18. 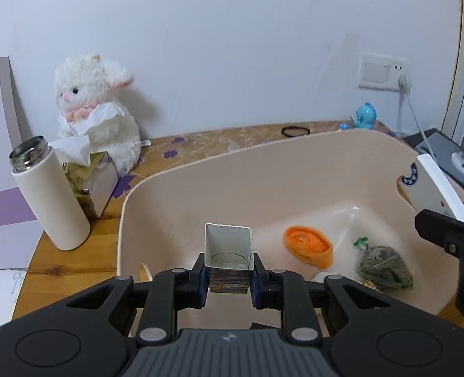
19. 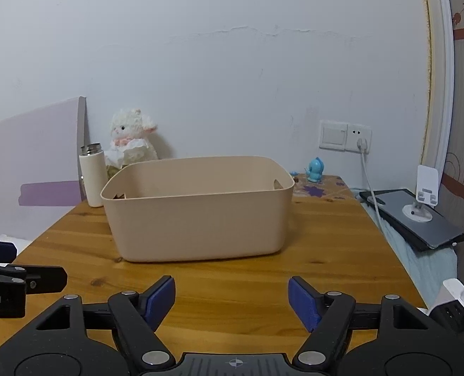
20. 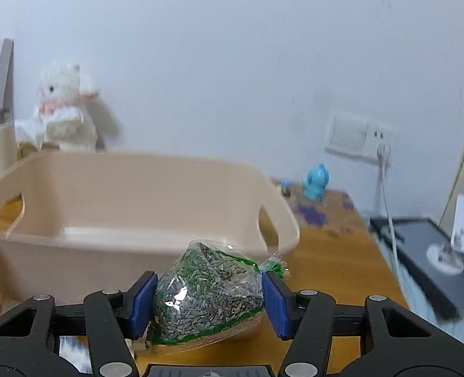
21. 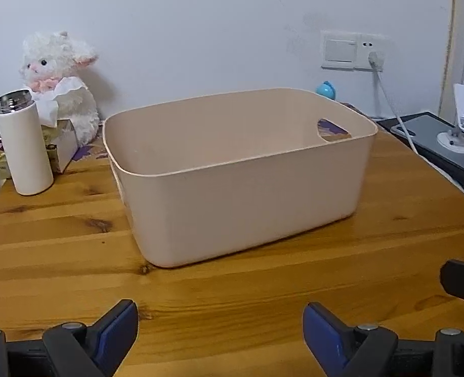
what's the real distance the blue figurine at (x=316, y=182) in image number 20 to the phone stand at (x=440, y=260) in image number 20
roughly 315 mm

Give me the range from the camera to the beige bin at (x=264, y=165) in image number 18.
roughly 258 mm

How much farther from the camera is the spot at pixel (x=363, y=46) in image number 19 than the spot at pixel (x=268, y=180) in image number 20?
294 mm

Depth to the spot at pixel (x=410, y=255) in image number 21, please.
roughly 391 mm

